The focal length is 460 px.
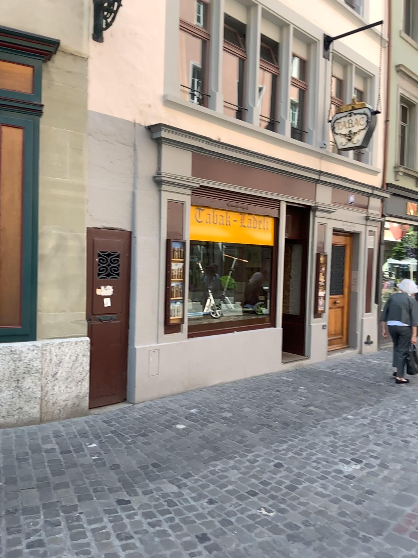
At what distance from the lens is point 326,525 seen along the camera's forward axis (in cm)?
297

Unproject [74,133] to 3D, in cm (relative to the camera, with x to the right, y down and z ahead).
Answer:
(-135, -143, 461)

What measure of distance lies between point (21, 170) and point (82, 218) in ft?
2.38

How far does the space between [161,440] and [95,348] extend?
1.28 meters

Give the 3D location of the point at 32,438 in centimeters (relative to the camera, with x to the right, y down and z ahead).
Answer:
(-155, 140, 405)

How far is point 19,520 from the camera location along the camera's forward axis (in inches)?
112

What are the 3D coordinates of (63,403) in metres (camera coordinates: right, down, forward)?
(-1.44, 1.23, 4.56)

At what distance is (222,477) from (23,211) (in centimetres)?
291

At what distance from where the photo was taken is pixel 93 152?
480 centimetres

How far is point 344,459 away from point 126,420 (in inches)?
81.4

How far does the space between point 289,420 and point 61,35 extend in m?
4.47

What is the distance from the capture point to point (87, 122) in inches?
186

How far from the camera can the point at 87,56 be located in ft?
15.4

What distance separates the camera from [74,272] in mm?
4664

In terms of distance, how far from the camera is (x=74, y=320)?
4.67 meters

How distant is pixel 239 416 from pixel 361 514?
1.90 m

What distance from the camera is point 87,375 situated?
15.5 feet

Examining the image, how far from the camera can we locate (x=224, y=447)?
4078 mm
